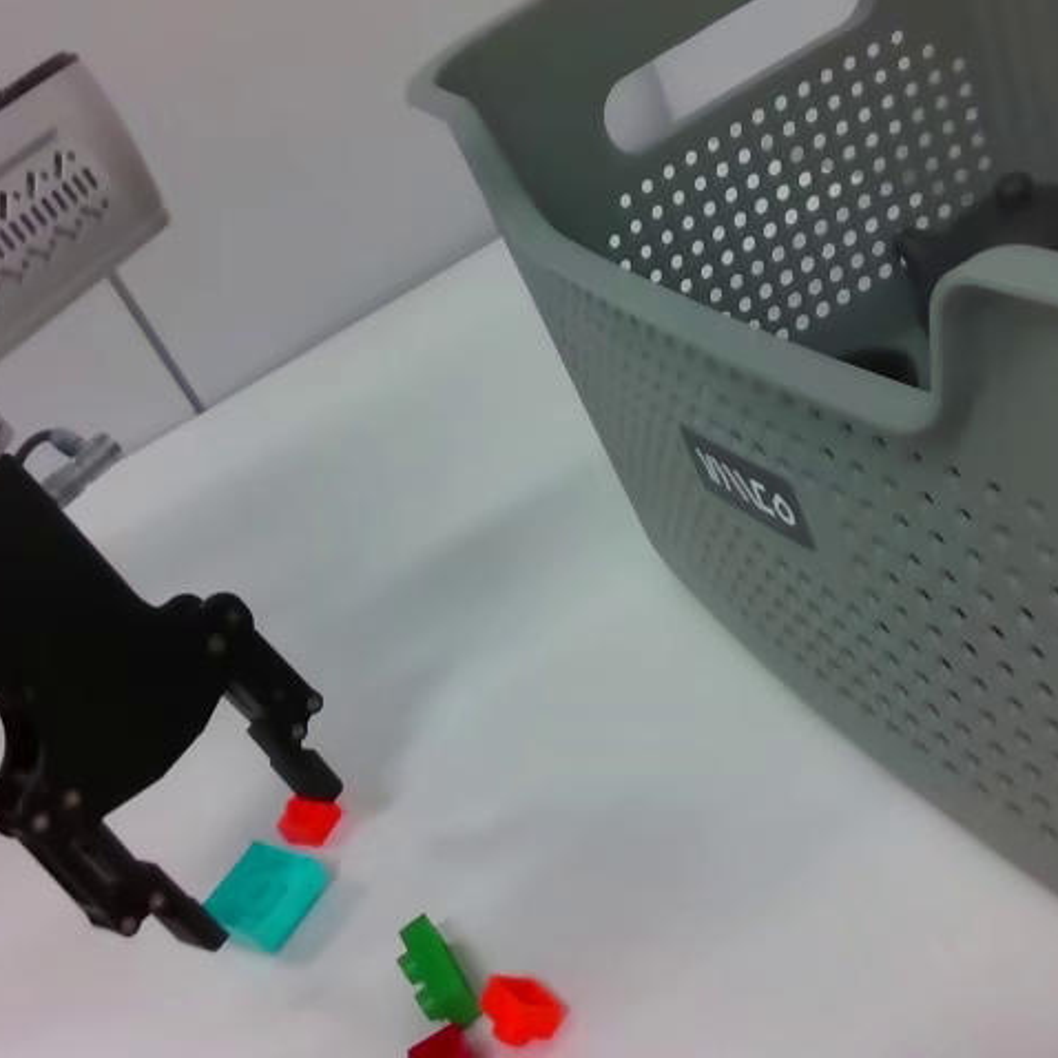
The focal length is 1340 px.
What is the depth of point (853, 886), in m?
0.352
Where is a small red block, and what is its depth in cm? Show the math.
Pixel: (306, 822)
Endpoints: (280, 818), (337, 827)
Size in pixels = √((337 - 280)² + (827 - 818)²) = 58 px
Actual size ≈ 2.0 cm
Depth = focal length × actual size / size in pixels = 1340 × 2.0 / 58 = 46.2 cm
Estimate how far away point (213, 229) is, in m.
0.773
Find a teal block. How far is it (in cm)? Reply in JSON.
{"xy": [268, 895], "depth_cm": 42.6}
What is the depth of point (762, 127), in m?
0.491
